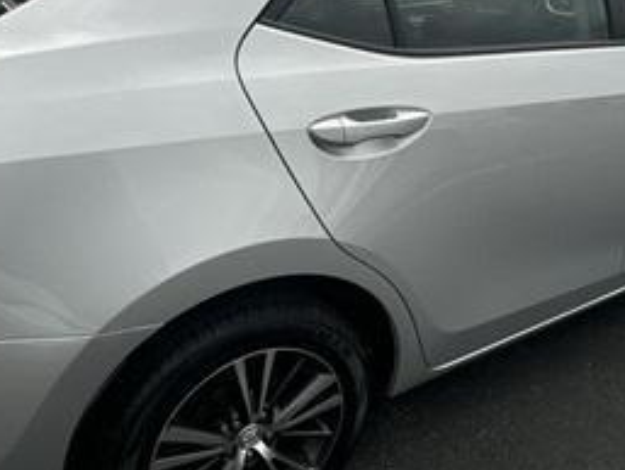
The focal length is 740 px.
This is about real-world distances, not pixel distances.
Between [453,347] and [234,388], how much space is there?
26.9 inches

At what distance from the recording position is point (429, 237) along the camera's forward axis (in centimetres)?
185

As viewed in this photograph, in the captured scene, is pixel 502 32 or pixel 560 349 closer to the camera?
pixel 502 32

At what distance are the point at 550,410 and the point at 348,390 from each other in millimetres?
846

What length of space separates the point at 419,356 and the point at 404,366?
0.16ft

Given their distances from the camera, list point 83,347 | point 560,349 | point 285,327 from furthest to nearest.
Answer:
point 560,349 → point 285,327 → point 83,347

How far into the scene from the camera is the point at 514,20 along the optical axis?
2.04 metres

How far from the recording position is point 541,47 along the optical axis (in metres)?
2.03

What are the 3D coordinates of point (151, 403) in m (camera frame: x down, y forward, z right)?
(0.35, 1.58, -0.34)

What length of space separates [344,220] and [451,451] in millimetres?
959

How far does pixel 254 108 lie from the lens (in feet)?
5.05

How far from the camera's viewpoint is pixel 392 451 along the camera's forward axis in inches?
88.9

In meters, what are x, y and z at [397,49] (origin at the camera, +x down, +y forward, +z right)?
(-0.45, 1.77, 0.21)

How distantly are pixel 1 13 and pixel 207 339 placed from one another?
0.81 m

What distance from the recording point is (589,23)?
217cm

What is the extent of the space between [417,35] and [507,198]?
0.49 meters

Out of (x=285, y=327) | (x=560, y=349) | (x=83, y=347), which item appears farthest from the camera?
(x=560, y=349)

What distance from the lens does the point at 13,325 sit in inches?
53.5

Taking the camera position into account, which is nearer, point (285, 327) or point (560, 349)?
point (285, 327)

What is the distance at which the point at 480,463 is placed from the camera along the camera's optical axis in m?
2.20

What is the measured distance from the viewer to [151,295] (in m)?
1.45

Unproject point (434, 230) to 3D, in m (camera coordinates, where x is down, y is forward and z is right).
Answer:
(-0.01, 1.85, 0.30)
